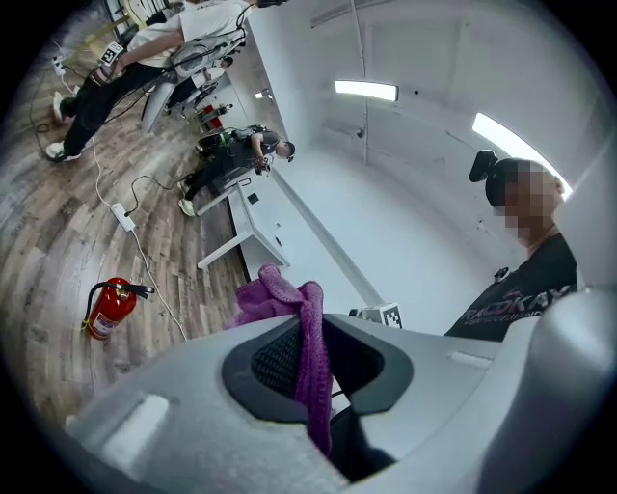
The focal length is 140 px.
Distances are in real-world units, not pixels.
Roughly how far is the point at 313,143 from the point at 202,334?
14.491 feet

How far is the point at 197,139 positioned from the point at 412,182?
540.6 centimetres

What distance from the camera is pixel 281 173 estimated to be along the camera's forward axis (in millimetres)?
3124

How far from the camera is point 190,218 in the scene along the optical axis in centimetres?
151.2

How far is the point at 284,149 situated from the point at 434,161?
6.780 ft

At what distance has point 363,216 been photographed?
205.1 centimetres

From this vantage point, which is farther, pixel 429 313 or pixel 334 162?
pixel 334 162

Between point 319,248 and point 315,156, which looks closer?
point 319,248

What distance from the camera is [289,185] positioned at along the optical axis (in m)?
2.810

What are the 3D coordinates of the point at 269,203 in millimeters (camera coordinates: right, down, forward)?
(-833, -811, 2873)

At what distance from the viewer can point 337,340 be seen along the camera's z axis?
8.2 cm

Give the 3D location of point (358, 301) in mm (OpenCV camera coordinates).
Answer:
(561, 691, 1603)

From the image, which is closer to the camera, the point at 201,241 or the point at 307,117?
the point at 201,241

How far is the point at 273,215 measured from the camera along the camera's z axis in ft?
8.708

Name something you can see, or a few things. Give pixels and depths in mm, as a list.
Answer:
- cloth (311, 357): 82 mm

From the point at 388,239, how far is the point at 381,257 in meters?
0.274

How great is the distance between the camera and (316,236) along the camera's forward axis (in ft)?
7.230

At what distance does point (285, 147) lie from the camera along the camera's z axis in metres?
1.609
